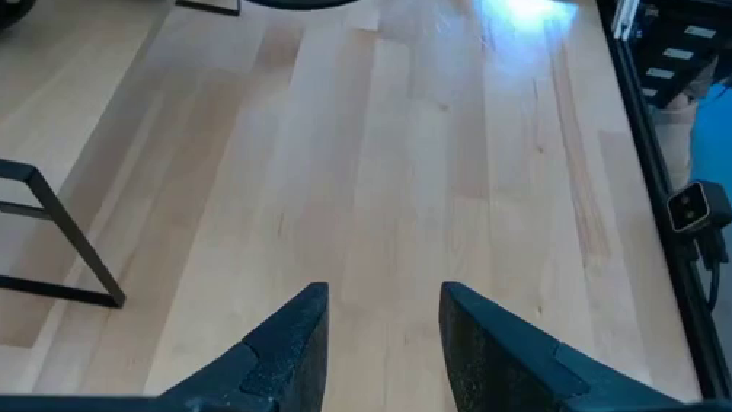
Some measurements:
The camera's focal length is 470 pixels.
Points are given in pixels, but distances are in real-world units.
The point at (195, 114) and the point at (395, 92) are 23.1 centimeters apart.
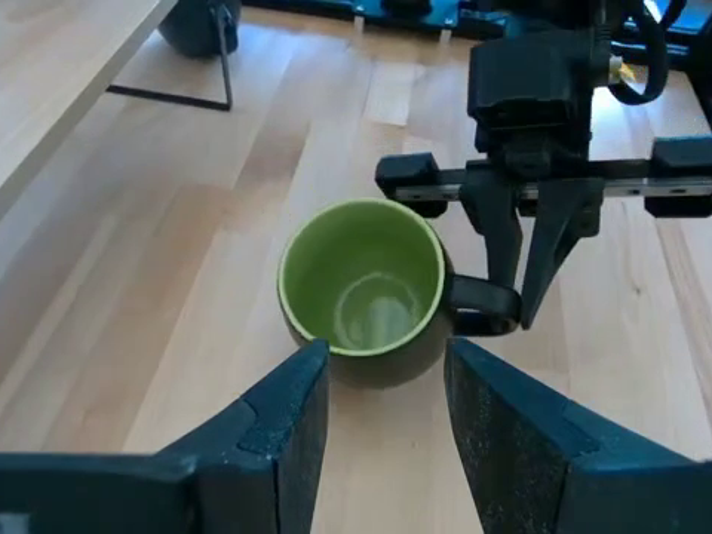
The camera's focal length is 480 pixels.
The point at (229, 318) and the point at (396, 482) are 16.0 centimeters apart.
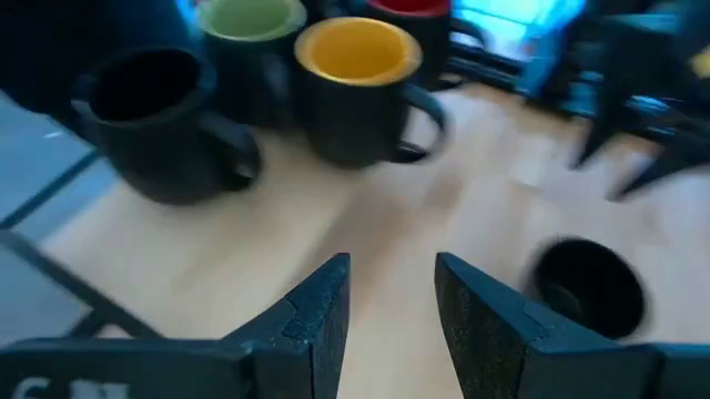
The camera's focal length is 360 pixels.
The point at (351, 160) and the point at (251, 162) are 8.8 centimeters apart.
